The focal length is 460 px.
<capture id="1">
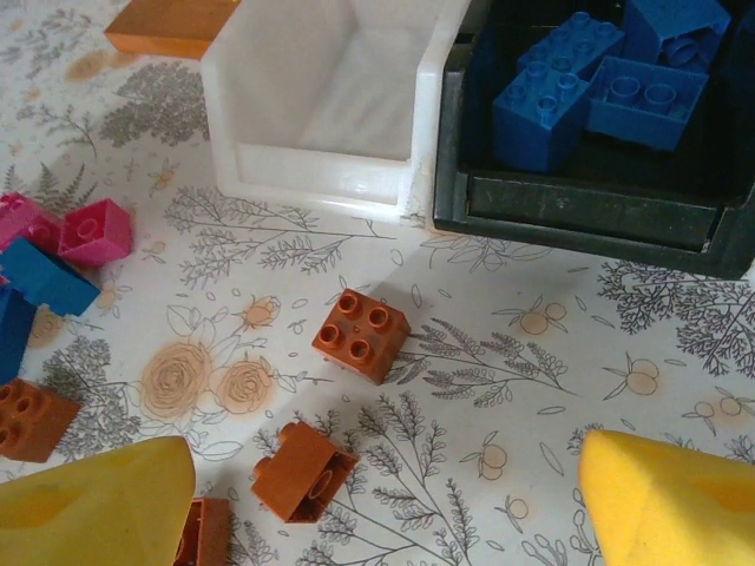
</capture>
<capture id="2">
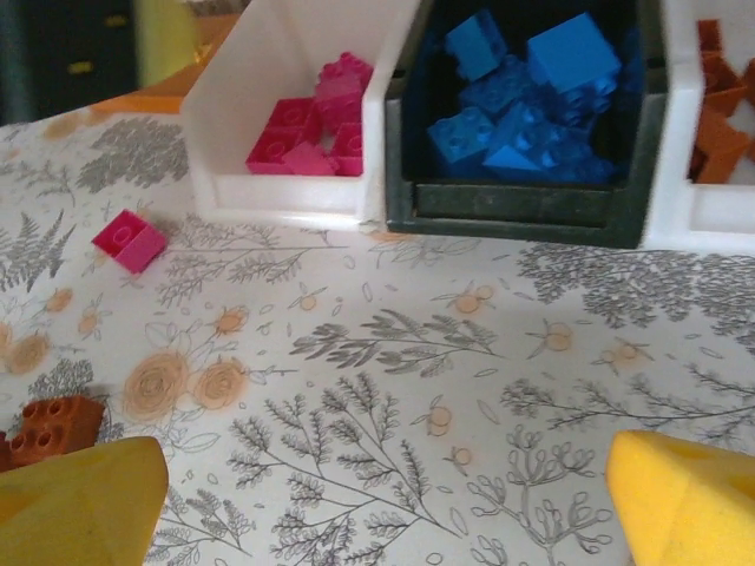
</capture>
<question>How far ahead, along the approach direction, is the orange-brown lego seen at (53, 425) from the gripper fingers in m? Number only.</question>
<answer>0.115</answer>
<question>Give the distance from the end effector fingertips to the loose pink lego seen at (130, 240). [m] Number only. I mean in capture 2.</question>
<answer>0.271</answer>
